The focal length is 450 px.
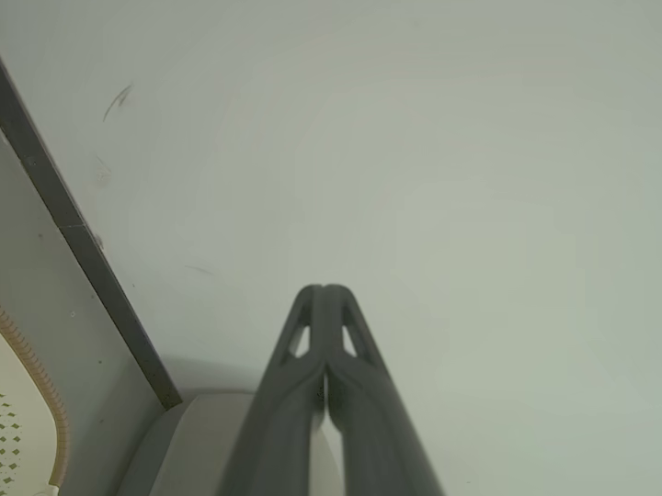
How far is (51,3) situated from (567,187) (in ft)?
1.638

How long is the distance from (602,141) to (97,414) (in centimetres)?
63.3

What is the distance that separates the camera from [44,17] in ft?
1.319

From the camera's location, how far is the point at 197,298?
1.816 feet

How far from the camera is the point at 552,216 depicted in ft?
1.384

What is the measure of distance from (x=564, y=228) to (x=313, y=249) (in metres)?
0.247

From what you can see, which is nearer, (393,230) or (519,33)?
(519,33)

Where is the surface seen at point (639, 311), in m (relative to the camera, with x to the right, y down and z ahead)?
(0.315, 0.065, 0.457)

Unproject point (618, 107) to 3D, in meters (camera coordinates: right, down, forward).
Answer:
(0.238, -0.117, 0.365)

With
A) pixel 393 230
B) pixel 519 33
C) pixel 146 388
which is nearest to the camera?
pixel 519 33

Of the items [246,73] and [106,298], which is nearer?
[246,73]

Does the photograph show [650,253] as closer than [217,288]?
Yes

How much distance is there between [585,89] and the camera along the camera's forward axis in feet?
1.189

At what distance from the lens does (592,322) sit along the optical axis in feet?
1.549

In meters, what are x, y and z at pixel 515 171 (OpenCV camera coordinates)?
(0.167, -0.070, 0.406)

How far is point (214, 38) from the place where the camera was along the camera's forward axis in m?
0.385

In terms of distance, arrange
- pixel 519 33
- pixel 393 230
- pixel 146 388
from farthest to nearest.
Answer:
pixel 146 388 > pixel 393 230 > pixel 519 33

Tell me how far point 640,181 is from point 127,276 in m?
0.555

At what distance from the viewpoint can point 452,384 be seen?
0.556 m

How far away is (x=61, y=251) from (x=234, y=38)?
31.9 cm

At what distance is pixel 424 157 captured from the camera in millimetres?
413

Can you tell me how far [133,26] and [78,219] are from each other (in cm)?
23.3

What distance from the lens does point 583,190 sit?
0.405m
